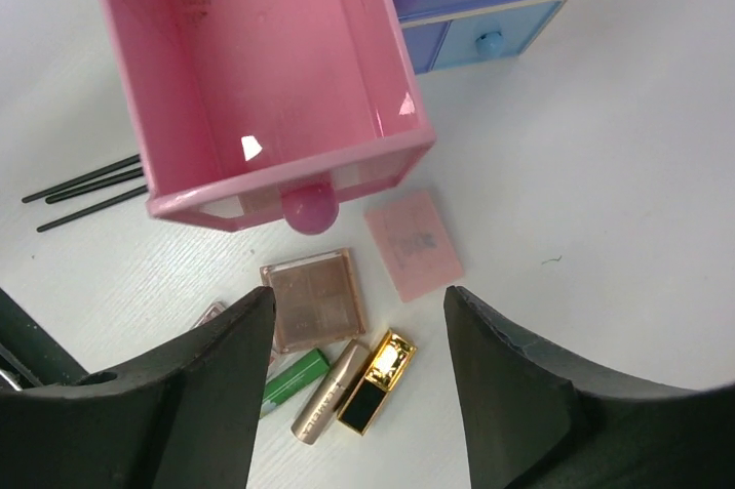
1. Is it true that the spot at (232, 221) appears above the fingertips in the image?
yes
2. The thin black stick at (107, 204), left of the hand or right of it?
left
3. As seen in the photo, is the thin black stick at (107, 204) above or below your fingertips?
above
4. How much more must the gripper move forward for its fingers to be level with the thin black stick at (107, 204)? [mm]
156 millimetres
